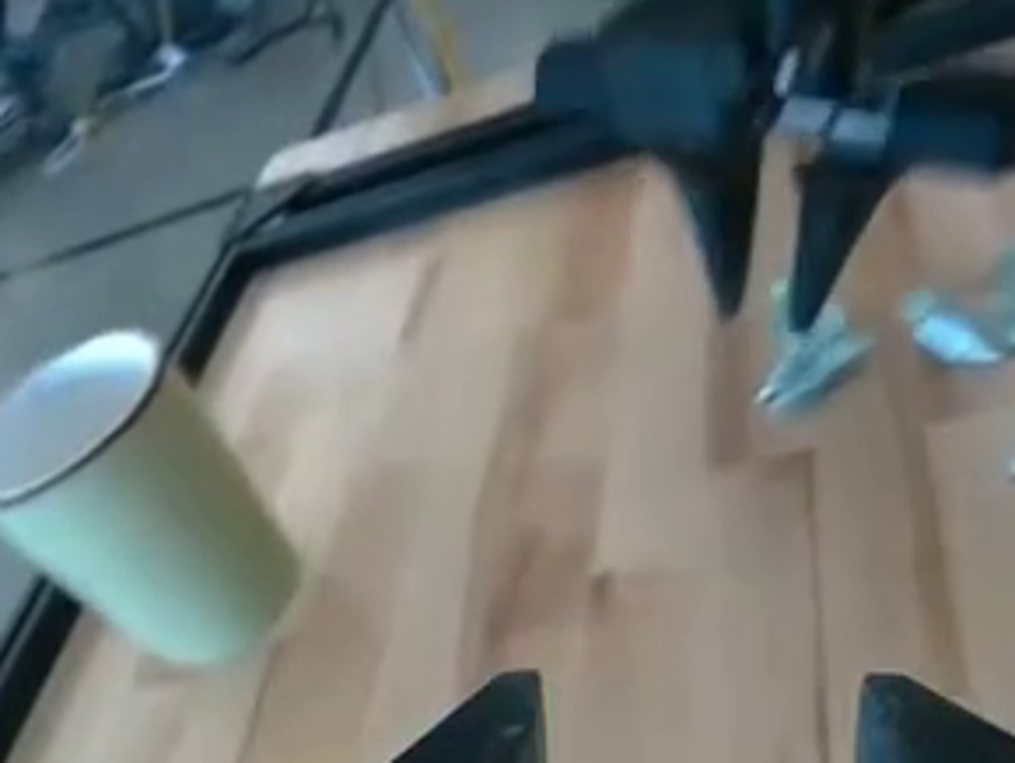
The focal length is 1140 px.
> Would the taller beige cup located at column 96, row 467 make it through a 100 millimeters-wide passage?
yes
